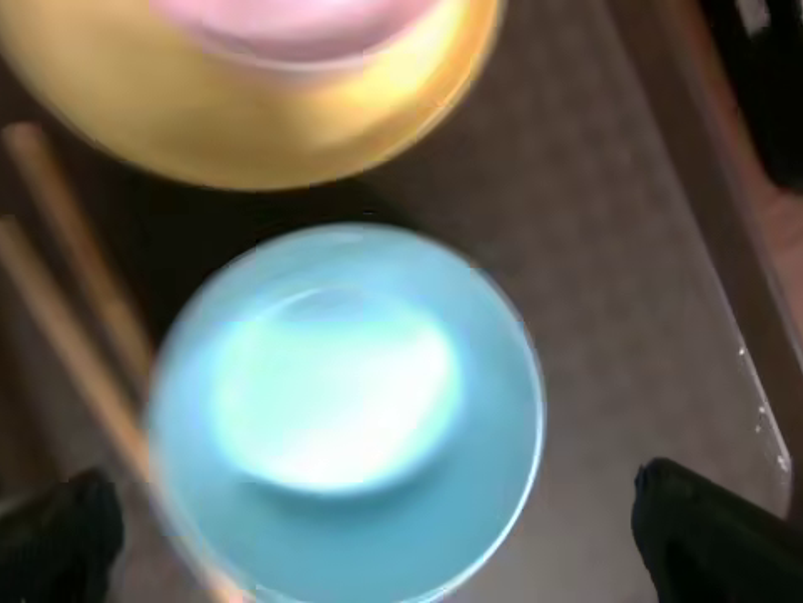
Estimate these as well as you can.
The arm's lateral step to align the jaws with the chopsticks near (51, 302) is 11.5cm to the left.
Moving straight along its axis, the tool tip reaches the level of the chopsticks near (51, 302) after 10.6cm.
The along-axis distance from the fingertips to the light-blue bowl near (348, 411) works out to 9.7cm.
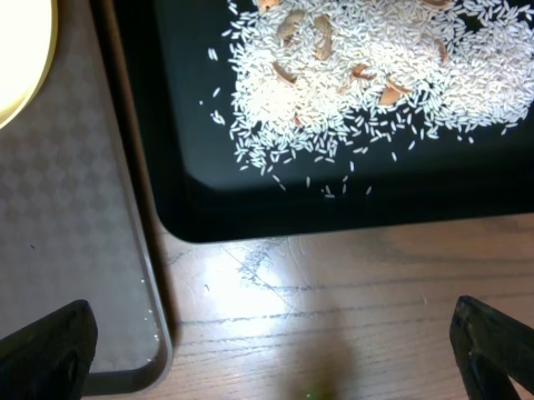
The arm's lateral step to align the jaws with the rice near (381, 67) is 7.1cm to the right.
Moving straight along its axis, the tool tip reaches the level of the rice near (381, 67) after 16.8cm.
The along-axis distance from the fingertips to the black tray near (193, 167) works out to 16.7cm.
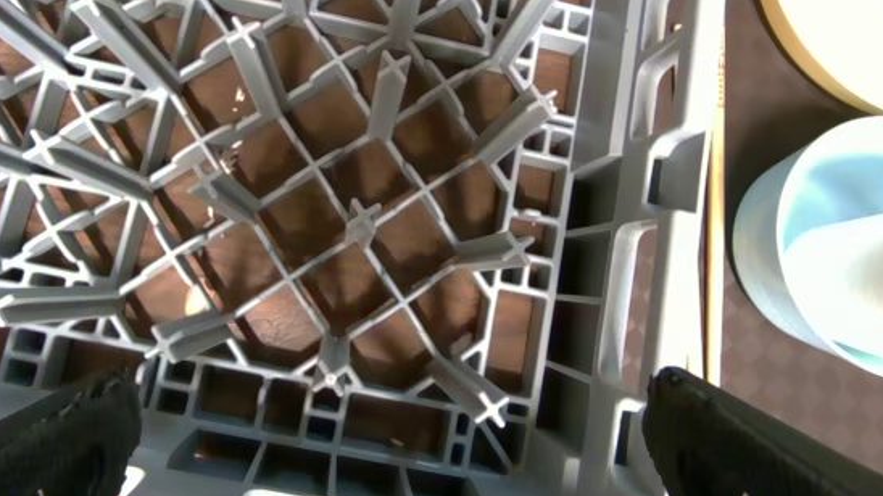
The arm's lateral step to align the jaws with the grey dish rack near (353, 227) is 1.4cm to the left.
Moving straight along its axis, the tool tip reaches the level of the grey dish rack near (353, 227) after 13.1cm.
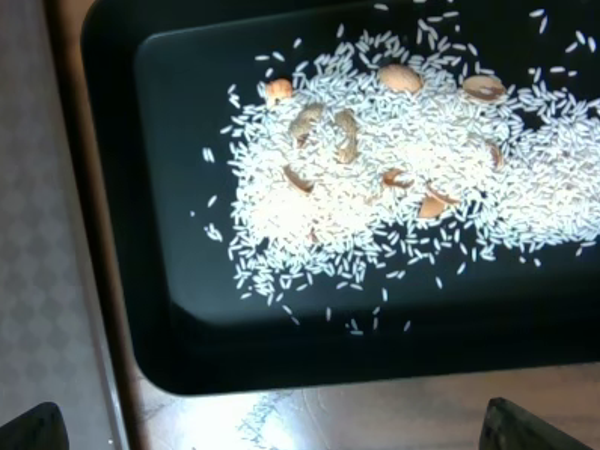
The arm's lateral step to align the jaws with the black tray near (112, 193) is 7.3cm to the left.
Moving straight along its axis, the tool tip reaches the level of the rice scraps near (419, 176) after 16.9cm.
